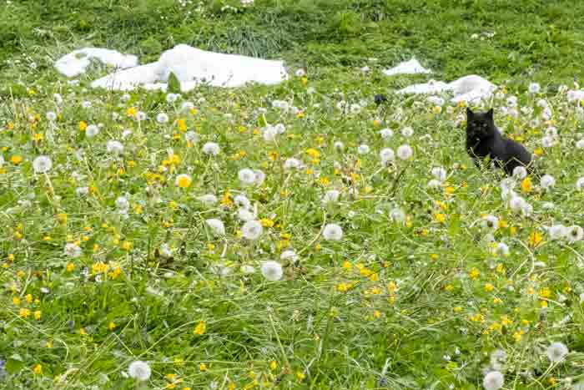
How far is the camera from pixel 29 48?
2095cm

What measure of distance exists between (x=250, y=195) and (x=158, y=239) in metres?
1.65

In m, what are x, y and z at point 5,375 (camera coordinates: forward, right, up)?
(5.37, -0.97, -0.61)

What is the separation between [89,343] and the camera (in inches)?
244

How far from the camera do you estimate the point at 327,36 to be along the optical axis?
862 inches

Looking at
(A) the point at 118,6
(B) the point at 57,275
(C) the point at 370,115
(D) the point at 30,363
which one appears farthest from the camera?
(A) the point at 118,6

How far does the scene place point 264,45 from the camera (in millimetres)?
21344

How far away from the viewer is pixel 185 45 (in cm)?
1989

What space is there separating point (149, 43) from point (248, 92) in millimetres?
4448

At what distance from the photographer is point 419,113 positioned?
15.4 metres

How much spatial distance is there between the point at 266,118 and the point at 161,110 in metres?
0.94

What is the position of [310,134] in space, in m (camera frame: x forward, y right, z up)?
(13.29, 0.16, 0.51)

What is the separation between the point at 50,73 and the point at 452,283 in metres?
12.4

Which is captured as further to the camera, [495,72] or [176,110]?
[495,72]

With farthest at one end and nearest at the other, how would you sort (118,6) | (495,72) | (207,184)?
1. (118,6)
2. (495,72)
3. (207,184)

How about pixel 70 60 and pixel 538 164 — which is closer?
pixel 538 164

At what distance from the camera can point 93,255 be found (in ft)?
22.9

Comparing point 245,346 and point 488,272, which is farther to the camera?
point 488,272

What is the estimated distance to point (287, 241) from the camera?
300 inches

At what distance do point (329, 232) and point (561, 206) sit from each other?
11.9 ft

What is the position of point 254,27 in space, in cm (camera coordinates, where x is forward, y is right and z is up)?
(2181, -52, 231)

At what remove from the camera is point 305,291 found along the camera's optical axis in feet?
23.0

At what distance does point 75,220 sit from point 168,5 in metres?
15.3
